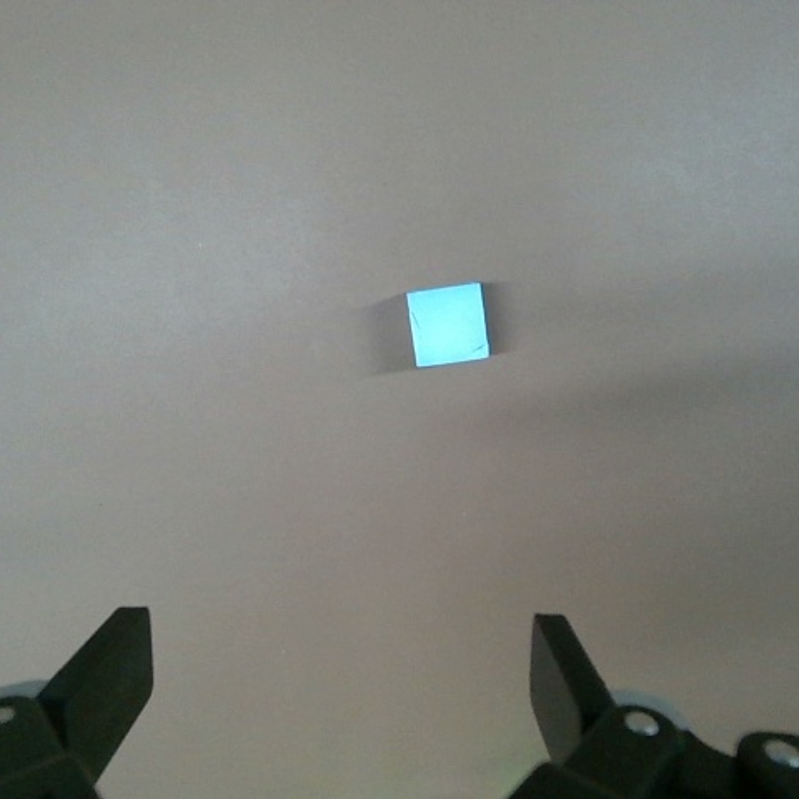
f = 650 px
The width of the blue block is 6 cm.
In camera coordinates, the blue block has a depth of 56 cm.
